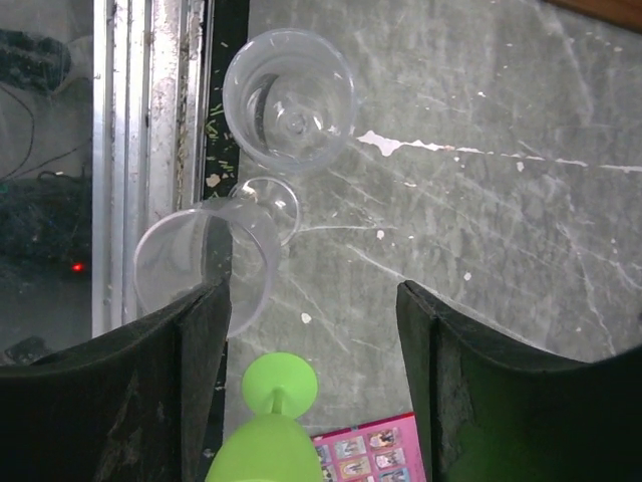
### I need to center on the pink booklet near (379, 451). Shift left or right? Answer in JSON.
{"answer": "right"}

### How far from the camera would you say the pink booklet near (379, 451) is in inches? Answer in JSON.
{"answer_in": 15.8}

